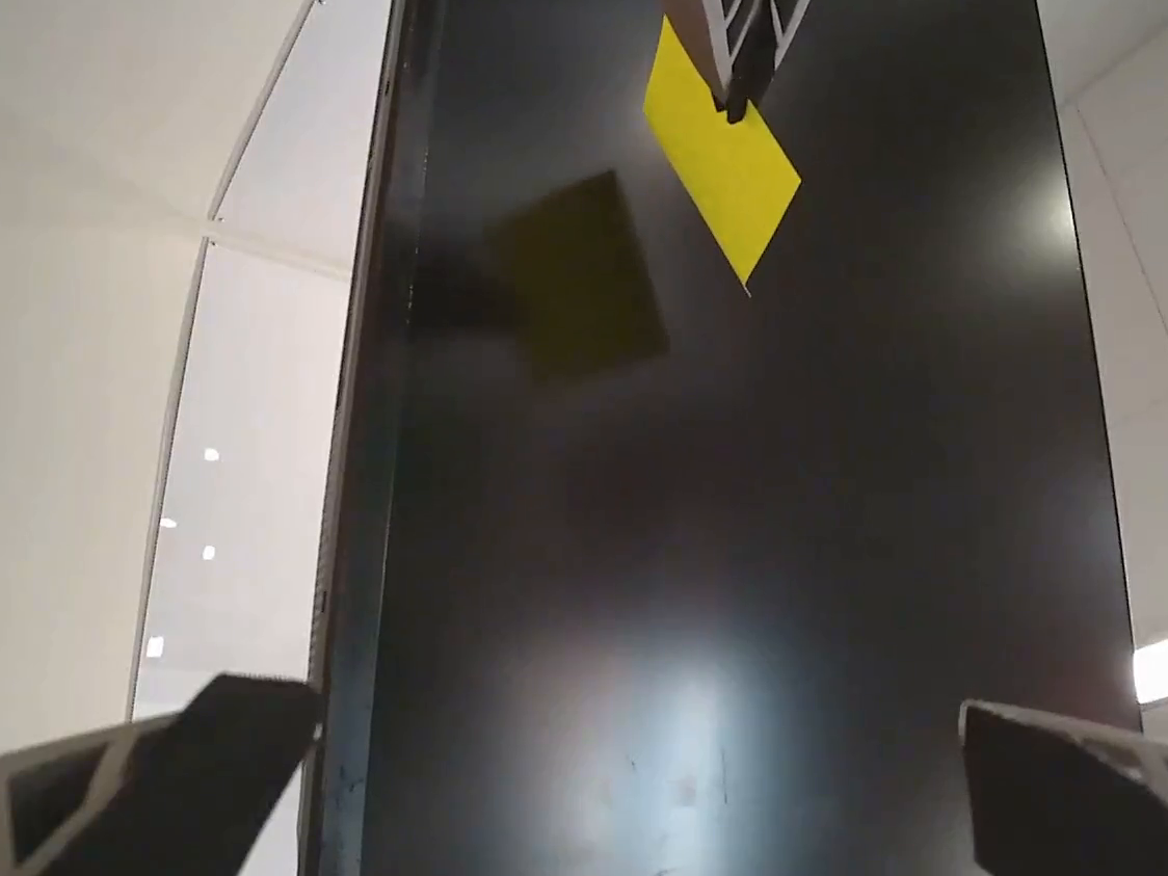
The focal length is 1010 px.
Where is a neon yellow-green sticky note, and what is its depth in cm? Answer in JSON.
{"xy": [736, 171], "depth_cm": 31.6}
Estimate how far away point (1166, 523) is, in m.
2.135
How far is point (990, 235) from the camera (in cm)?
47.4
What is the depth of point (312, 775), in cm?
26.8
